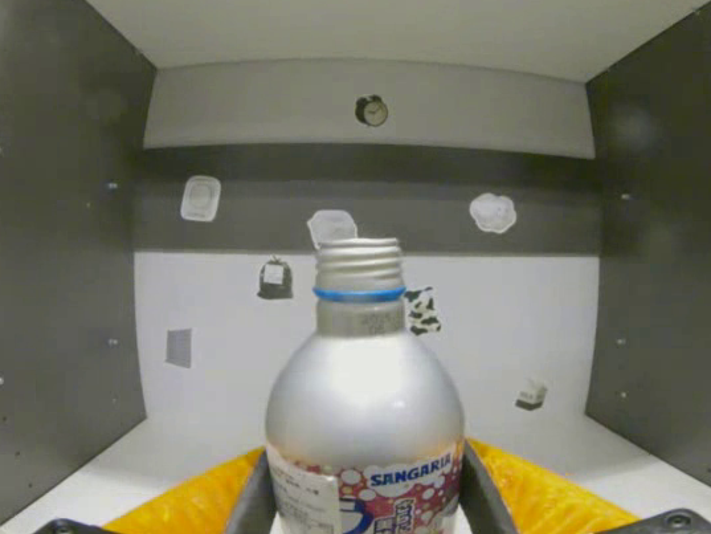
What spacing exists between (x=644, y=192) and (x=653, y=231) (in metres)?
0.04

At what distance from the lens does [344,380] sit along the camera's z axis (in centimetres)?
10.1

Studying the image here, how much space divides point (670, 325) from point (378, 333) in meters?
0.30

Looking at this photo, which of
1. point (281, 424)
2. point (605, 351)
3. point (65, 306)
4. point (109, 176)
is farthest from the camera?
point (605, 351)

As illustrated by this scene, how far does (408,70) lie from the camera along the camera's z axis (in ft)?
1.26

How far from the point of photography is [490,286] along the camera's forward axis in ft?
1.26

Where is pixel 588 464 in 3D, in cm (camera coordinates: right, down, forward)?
(19.7, 19.4, 28.6)

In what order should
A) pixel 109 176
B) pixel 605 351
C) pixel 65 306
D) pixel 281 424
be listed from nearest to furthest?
1. pixel 281 424
2. pixel 65 306
3. pixel 109 176
4. pixel 605 351

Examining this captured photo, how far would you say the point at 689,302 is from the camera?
250mm

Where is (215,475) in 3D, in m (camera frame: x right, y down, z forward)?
(-0.046, 0.076, 0.117)

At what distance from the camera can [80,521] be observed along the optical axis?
184 millimetres

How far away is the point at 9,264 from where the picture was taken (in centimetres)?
19.8

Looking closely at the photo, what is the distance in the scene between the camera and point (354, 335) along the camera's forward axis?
106mm

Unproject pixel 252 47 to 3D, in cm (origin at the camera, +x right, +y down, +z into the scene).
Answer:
(-10.2, -23.9, 34.9)

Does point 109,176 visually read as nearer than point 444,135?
Yes

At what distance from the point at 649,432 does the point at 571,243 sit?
22.5 cm

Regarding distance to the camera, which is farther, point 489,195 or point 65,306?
point 489,195

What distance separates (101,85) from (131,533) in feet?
1.17

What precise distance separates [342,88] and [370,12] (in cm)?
10.0

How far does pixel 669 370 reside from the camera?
0.27 m

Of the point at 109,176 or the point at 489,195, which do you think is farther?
the point at 489,195

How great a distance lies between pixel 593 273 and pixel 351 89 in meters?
0.33

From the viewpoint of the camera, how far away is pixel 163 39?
0.31 meters
